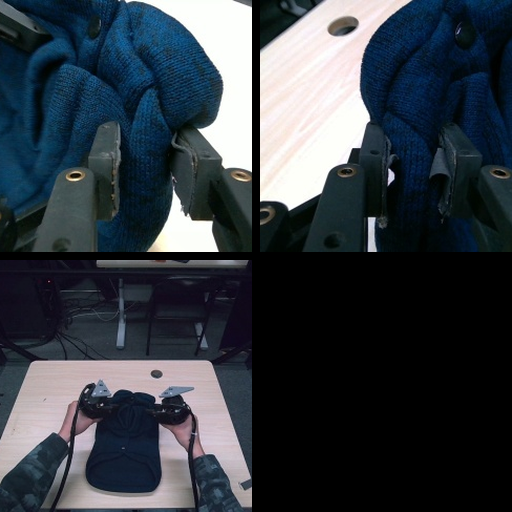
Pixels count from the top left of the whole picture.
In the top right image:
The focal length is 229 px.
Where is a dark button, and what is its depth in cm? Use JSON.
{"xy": [465, 34], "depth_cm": 10.0}
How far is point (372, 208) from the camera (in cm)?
7.8
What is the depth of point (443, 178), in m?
0.085
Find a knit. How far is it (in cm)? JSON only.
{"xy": [415, 131], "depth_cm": 8.8}
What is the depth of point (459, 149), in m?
0.077
